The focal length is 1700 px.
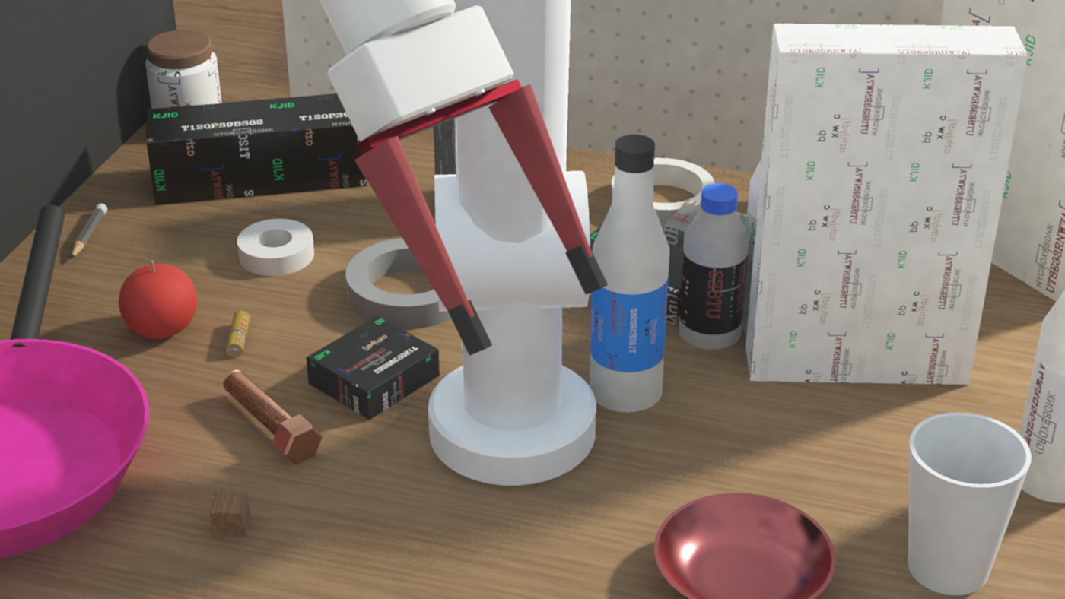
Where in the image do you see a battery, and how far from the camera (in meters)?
(237, 334), 1.449 meters

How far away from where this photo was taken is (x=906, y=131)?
1281mm

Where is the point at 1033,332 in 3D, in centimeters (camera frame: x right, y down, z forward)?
(43.4, 2.9, 147.4)

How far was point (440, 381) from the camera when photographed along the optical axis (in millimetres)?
1359

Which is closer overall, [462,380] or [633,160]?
[633,160]

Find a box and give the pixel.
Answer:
(879, 200)

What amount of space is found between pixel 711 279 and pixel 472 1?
424mm

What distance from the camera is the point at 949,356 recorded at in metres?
1.396

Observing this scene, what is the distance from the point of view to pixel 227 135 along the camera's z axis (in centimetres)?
162.6

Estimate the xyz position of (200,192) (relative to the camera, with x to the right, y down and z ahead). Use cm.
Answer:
(-32.3, -10.4, 165.4)

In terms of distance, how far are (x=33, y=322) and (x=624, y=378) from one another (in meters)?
0.490

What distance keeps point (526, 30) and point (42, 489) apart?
0.530 metres

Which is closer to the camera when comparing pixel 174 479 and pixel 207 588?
pixel 207 588

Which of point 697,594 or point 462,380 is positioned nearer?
point 697,594

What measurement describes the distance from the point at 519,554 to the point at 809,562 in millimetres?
209

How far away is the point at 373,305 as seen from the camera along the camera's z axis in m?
1.475

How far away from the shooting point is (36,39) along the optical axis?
156.7 centimetres

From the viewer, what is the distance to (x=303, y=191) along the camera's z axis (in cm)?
167.4

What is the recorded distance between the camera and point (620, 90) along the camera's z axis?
206.3 cm
